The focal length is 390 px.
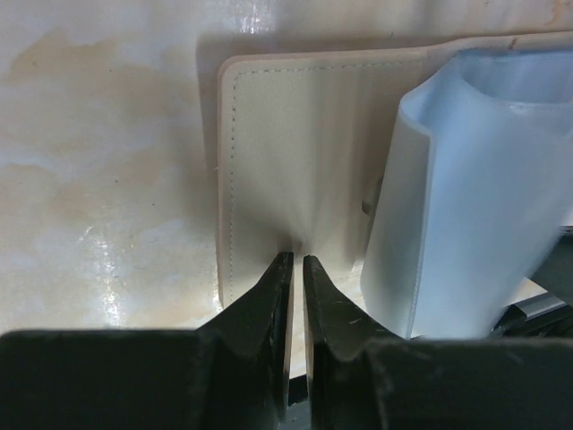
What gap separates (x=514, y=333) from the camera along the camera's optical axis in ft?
1.165

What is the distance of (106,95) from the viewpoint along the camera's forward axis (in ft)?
0.294

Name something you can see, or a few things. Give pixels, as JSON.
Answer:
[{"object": "blue sleeve leaf", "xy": [466, 206]}]

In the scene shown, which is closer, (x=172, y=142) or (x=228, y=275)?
(x=172, y=142)

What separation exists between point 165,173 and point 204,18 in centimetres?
4.2

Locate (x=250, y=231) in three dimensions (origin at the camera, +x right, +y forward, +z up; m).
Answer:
(-0.012, 0.133, -0.006)

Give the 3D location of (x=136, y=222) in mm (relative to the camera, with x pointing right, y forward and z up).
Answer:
(-44, 115, -2)

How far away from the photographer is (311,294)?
102mm

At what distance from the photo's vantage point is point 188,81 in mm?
95

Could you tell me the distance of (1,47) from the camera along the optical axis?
76 mm

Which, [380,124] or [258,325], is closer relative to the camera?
[258,325]

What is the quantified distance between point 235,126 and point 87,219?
0.049 meters

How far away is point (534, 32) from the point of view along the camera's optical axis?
13.2 centimetres

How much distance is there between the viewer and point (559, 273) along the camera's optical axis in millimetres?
148

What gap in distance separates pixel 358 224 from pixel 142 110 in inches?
3.61

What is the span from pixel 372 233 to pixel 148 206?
0.277 ft

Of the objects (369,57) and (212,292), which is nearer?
(369,57)

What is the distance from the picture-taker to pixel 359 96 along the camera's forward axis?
0.116m
